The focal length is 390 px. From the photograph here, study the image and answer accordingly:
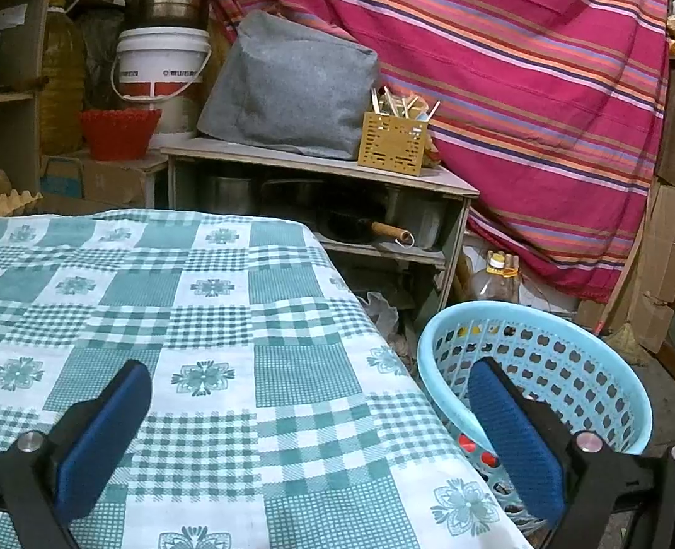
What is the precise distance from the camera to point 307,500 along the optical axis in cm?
20.1

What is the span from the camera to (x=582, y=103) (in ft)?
3.556

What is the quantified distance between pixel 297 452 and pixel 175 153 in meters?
0.820

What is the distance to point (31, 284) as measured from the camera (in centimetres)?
34.2

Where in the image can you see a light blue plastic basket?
(540, 369)

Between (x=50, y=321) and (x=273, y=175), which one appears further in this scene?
(x=273, y=175)

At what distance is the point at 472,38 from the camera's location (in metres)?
1.035

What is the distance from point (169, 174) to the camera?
87.7 cm

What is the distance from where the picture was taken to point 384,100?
91.9 centimetres

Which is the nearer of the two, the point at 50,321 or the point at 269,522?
the point at 269,522

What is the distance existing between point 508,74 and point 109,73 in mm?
1316

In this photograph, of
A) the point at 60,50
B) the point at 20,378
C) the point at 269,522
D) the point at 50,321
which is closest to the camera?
the point at 269,522

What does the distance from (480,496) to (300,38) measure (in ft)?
3.288

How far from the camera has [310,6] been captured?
1.015 m

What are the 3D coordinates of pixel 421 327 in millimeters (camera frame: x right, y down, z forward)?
(245, 156, 1109)

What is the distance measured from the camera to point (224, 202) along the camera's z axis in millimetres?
1003

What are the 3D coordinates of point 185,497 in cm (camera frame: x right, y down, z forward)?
(-8.4, 13.0, 18.4)

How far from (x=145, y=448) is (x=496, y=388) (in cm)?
21.2
